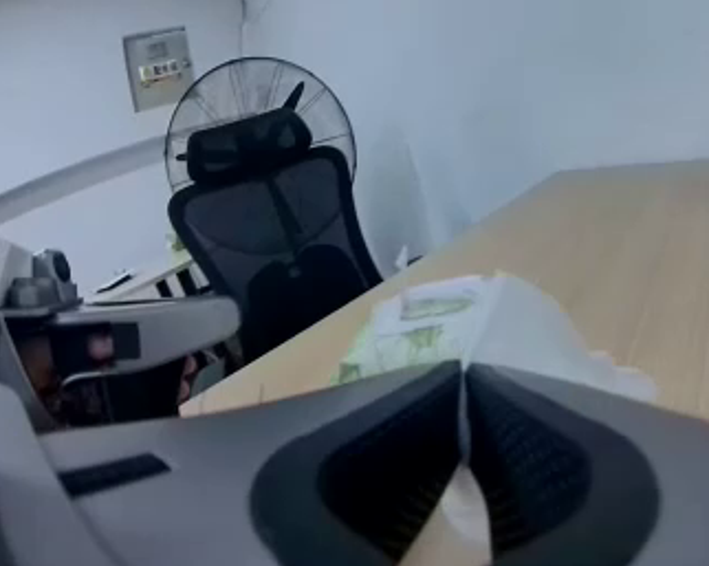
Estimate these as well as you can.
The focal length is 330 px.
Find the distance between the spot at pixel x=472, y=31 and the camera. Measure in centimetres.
~79.4cm.

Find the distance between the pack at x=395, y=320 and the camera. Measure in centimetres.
~28.3cm.

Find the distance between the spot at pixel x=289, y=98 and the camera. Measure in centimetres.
~117.4cm.

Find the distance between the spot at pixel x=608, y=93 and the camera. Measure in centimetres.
~56.0cm.

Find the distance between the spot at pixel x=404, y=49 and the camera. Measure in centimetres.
~106.2cm.

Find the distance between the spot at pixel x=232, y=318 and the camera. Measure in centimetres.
~21.6cm.

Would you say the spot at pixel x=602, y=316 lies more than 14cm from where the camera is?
Yes.

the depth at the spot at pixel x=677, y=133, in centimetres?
~46.7cm.

